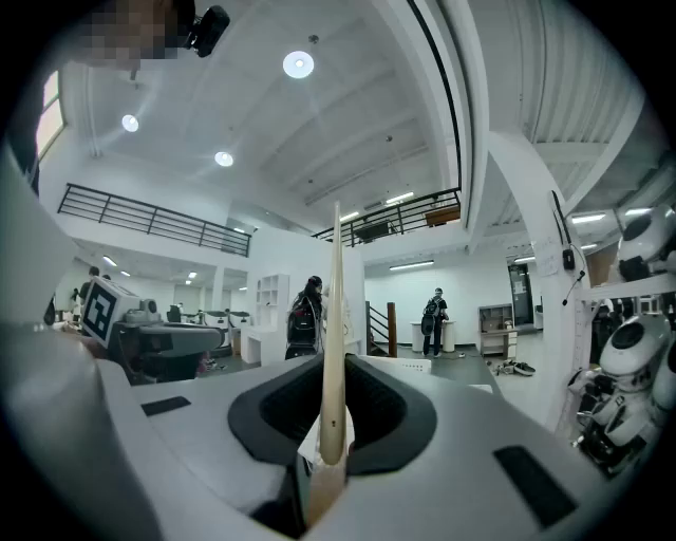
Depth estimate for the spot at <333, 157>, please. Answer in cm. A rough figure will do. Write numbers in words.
Four hundred sixty-seven centimetres.
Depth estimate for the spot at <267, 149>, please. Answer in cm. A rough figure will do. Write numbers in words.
Four hundred eleven centimetres.
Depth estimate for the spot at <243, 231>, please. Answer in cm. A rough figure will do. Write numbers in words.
Five hundred thirty centimetres.
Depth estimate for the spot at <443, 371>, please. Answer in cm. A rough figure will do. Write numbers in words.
Two hundred thirty-six centimetres.
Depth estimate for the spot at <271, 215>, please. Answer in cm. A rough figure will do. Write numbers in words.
Five hundred ninety-three centimetres.
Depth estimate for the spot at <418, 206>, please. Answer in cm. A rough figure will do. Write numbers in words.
Three hundred fifty-three centimetres.
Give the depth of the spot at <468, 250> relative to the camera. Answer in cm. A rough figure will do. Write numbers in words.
Three hundred fifty-three centimetres.
